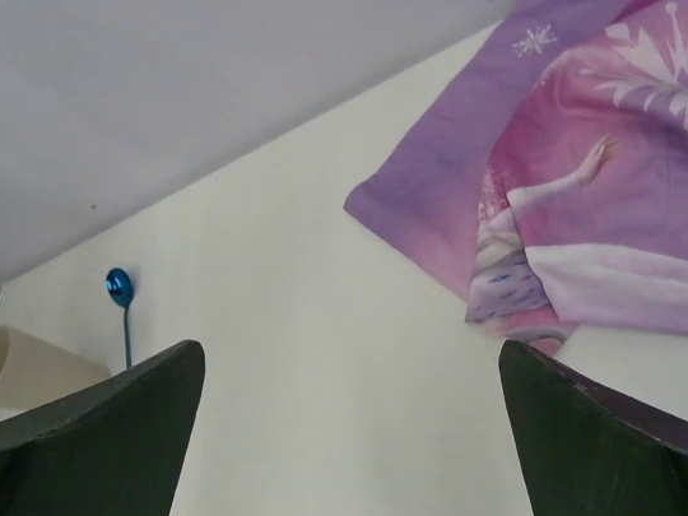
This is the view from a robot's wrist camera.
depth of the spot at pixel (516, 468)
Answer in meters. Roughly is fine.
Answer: 0.34 meters
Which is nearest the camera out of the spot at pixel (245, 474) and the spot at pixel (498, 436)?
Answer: the spot at pixel (498, 436)
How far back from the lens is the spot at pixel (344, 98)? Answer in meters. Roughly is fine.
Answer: 0.62 meters
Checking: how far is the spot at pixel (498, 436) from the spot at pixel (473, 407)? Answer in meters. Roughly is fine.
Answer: 0.03 meters
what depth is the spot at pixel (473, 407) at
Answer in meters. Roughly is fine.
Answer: 0.37 meters
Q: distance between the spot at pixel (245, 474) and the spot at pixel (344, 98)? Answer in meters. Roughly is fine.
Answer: 0.43 meters
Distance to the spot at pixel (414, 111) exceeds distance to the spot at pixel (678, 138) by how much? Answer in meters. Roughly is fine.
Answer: 0.18 meters
